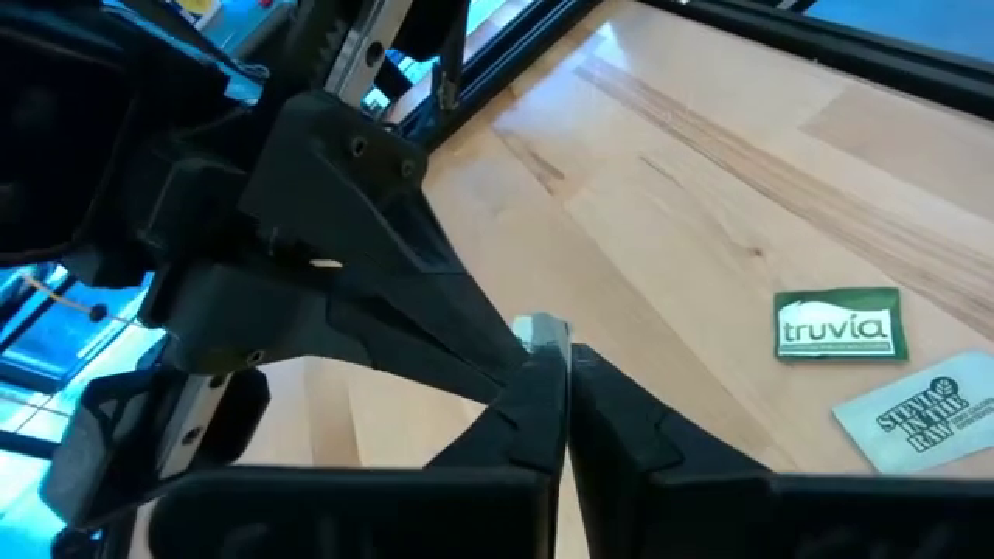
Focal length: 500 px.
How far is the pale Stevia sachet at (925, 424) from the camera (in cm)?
19.5
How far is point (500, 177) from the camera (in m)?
0.461
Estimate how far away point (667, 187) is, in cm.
34.9
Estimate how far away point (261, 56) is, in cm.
60.0
